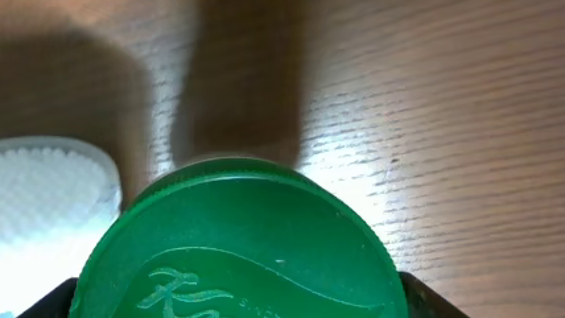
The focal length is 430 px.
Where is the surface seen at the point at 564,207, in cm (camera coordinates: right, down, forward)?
(11.5, 2.0, 19.0)

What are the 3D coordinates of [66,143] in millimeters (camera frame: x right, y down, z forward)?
(-89, -7, 167)

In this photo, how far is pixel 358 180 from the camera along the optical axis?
18.2 cm

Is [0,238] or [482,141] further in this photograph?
[482,141]

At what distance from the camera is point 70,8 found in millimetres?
146

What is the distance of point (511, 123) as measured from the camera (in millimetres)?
171

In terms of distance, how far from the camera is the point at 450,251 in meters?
0.200

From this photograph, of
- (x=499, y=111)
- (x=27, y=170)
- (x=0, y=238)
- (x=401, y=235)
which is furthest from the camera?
(x=401, y=235)

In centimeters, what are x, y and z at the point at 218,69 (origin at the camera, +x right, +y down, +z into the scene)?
(-2.4, -3.3, 15.8)

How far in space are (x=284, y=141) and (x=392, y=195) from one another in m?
0.052

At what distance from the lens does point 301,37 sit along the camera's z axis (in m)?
0.153

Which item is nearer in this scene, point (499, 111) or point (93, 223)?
point (93, 223)

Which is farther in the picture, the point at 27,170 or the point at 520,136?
the point at 520,136

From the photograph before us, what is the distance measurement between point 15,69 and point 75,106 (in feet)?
0.088

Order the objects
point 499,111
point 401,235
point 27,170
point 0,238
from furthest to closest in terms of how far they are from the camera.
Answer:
point 401,235 > point 499,111 > point 27,170 > point 0,238

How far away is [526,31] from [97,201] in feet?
0.519

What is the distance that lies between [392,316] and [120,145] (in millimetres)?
130

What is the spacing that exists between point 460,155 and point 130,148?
133 mm

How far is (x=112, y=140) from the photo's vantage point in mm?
171

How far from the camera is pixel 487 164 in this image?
179 mm

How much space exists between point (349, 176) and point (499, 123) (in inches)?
2.31

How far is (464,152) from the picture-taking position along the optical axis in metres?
0.176

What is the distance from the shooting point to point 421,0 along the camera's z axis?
148 millimetres
